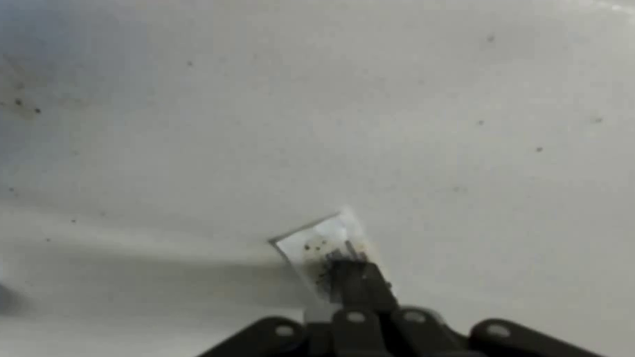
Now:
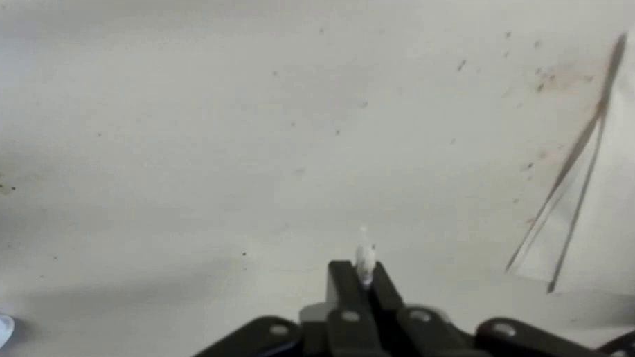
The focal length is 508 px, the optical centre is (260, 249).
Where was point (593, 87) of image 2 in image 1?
out of view
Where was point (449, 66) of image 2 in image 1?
out of view
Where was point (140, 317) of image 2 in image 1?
[165, 317]
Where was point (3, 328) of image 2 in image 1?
out of view
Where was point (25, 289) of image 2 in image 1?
[20, 250]
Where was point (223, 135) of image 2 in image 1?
[365, 107]
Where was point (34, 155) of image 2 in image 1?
[80, 69]
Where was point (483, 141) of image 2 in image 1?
out of view
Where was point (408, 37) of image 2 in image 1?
out of view
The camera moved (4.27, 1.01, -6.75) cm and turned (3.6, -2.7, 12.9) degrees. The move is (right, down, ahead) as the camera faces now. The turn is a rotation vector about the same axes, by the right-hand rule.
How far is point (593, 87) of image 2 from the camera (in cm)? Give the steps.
Match in image 1: out of view, so can't triangulate
Depth ≈ 20.1 cm
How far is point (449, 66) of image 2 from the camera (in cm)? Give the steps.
Match in image 1: out of view, so can't triangulate
Depth ≈ 19.6 cm
